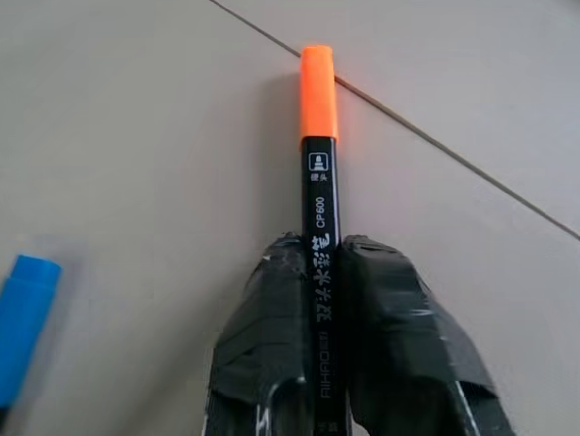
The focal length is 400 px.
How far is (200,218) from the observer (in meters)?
0.105

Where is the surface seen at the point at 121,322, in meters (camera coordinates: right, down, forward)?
(-0.040, 0.025, 0.094)

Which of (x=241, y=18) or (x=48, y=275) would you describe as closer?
(x=48, y=275)

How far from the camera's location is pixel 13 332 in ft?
0.287

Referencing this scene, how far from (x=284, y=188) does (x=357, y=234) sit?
0.023m

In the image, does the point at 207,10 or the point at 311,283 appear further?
the point at 207,10

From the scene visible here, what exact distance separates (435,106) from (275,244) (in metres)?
0.061

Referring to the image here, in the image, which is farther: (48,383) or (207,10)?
(207,10)

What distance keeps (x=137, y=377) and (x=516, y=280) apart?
0.090 meters

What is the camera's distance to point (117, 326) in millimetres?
93

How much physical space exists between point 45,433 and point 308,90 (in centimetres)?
10.3

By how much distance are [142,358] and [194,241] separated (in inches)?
1.18

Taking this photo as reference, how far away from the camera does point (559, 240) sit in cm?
10.0

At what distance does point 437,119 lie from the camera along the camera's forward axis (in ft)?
0.369

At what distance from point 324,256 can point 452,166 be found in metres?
0.045

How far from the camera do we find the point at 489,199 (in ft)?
0.341

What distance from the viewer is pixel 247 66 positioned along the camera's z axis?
12.5 centimetres

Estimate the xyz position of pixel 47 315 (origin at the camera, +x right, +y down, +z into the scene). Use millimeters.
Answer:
(-58, 23, 94)

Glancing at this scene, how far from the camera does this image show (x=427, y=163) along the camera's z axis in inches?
4.28

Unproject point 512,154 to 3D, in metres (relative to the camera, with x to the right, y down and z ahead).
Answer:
(0.060, -0.017, 0.109)

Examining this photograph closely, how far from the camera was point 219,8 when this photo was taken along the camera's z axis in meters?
0.137
